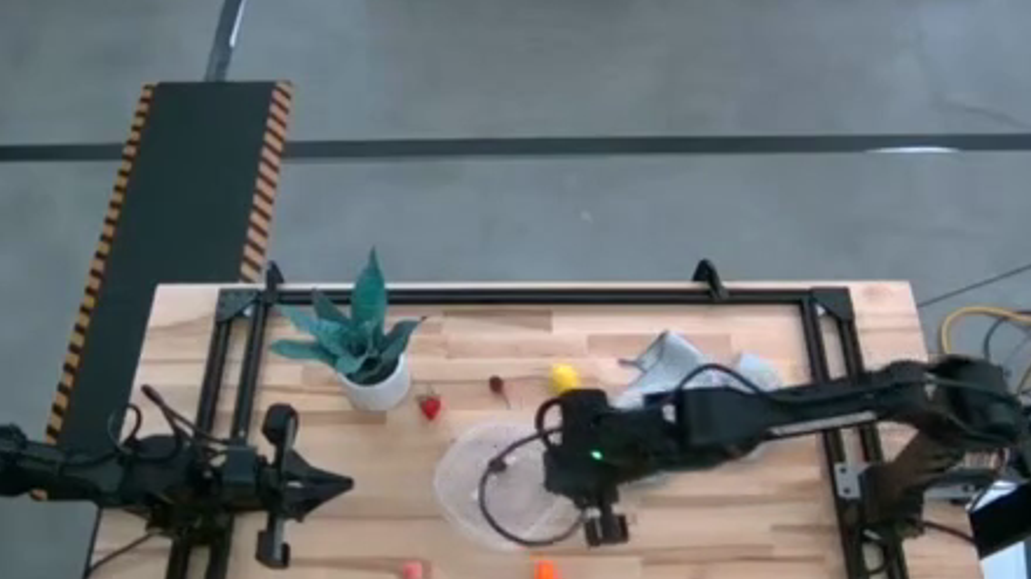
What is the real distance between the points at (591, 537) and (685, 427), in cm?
18.5
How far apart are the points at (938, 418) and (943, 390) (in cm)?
7.1
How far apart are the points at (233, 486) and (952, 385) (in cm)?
72.1
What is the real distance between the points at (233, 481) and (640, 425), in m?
0.429
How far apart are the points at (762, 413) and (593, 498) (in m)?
0.230
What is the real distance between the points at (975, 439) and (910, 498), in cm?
23.6
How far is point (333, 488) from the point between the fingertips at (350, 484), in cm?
2.0
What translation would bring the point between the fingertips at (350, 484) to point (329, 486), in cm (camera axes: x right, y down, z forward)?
-2.2, 0.2, -0.9
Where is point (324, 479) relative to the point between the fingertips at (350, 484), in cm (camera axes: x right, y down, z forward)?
-2.8, -0.6, -0.7
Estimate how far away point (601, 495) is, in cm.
86.3
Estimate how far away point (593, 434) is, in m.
0.732
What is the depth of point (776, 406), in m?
0.707
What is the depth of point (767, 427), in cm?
70.2
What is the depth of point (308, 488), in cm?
84.9
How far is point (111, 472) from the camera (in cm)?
86.5
